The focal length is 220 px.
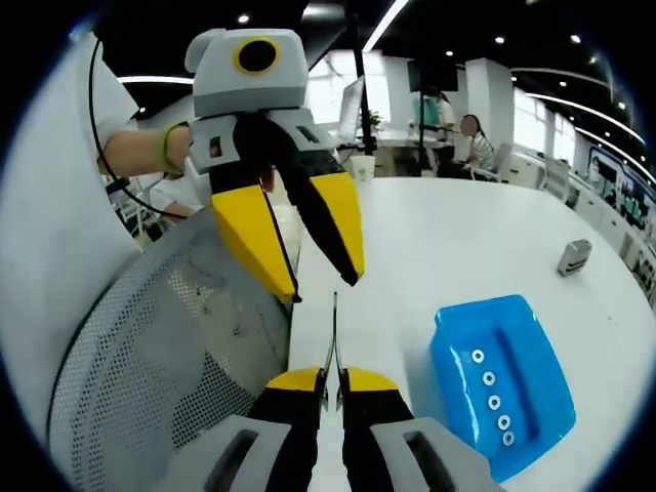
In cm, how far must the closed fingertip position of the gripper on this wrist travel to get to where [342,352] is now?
9.2

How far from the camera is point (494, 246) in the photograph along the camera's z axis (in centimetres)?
32.5

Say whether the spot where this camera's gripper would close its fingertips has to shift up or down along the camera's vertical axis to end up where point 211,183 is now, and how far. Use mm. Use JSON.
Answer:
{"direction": "up", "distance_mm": 94}

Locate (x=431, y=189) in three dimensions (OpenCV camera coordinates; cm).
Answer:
(29.7, -21.9, 56.6)

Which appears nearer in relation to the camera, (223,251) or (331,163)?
(331,163)

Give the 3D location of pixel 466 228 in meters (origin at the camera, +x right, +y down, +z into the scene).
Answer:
(0.283, -0.072, 0.382)

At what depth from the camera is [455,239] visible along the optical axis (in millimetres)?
354

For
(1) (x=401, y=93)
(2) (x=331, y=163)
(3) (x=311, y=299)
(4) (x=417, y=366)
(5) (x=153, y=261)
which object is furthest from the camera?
(1) (x=401, y=93)

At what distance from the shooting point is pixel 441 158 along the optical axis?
1952 millimetres

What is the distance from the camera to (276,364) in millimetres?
208

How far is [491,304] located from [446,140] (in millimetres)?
2230

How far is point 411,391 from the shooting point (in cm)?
16.7

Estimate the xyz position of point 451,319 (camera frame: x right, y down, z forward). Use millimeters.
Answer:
(114, 53, 177)

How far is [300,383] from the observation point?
0.080 m

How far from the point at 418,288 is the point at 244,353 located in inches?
8.83

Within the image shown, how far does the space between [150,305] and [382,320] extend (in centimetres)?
23.8

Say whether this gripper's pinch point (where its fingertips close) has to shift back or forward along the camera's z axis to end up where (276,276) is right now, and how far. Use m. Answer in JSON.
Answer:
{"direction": "back", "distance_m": 0.057}

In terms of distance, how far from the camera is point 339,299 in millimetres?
270

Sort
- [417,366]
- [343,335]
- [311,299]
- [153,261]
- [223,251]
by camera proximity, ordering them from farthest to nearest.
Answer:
[311,299] > [343,335] > [223,251] > [417,366] > [153,261]

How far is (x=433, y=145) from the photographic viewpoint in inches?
66.42

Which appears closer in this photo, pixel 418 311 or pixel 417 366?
pixel 417 366

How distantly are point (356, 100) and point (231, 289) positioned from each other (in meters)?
0.728

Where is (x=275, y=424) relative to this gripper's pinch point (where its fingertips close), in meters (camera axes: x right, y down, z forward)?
(-0.021, -0.013, -0.075)

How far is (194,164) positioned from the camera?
8.1cm

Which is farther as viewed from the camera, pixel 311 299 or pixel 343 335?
pixel 311 299

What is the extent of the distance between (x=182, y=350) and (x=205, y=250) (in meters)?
0.098

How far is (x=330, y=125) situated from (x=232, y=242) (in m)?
4.143
